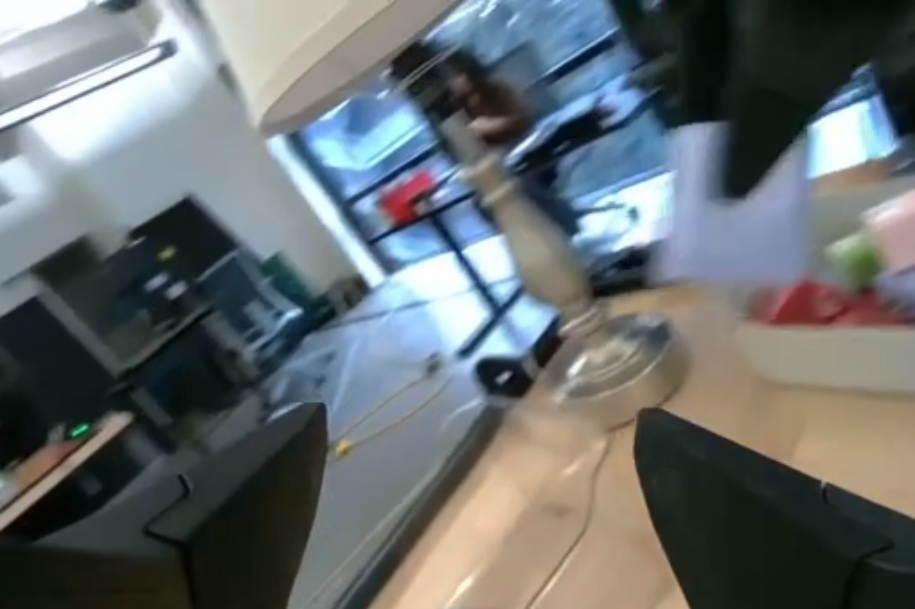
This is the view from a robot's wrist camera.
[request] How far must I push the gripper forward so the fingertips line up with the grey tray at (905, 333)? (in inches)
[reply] 8.2 in
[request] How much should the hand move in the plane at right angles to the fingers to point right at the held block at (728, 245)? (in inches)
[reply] right: 3.5 in, up: 0.6 in
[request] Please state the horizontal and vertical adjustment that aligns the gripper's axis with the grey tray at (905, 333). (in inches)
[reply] right: 10.3 in, down: 2.3 in
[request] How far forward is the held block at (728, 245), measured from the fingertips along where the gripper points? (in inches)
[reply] 3.6 in
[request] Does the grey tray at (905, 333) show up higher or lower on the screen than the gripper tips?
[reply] higher
